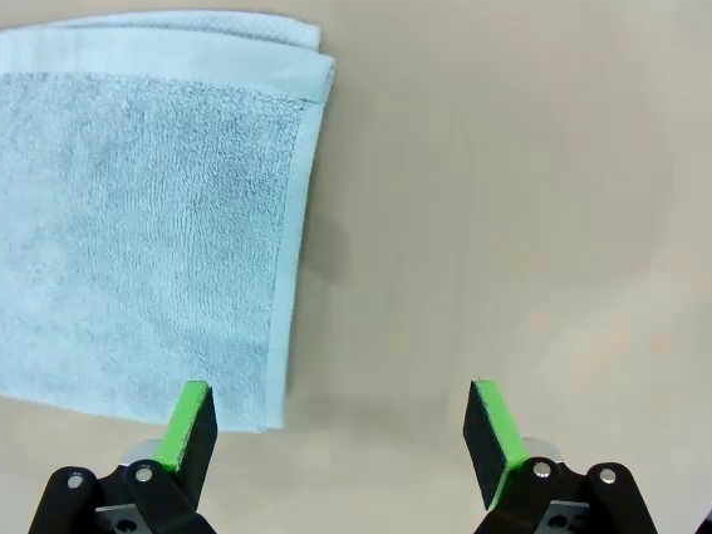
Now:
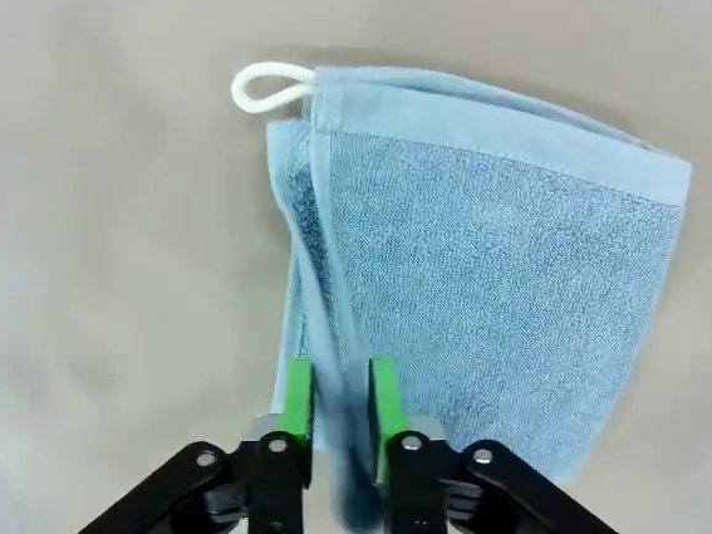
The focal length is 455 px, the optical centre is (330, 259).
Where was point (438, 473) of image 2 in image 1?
on the gripper
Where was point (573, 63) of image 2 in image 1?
[20, 19]
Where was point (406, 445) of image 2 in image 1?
on the gripper
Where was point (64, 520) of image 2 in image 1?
out of view
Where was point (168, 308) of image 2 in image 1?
out of view
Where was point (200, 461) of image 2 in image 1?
on the gripper
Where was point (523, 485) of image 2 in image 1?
on the gripper
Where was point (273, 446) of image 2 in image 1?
on the gripper
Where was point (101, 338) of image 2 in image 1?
out of view
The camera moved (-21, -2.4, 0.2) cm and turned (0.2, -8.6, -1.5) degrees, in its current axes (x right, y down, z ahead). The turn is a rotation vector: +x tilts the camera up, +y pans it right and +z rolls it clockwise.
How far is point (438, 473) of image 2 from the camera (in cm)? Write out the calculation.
Match in image 1: it moves with the camera, so can't triangulate
Estimated depth: about 9.1 cm
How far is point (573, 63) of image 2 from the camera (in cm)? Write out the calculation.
Match in image 1: (20, 19)
Lens distortion: too large to triangulate
Estimated depth: about 16.0 cm
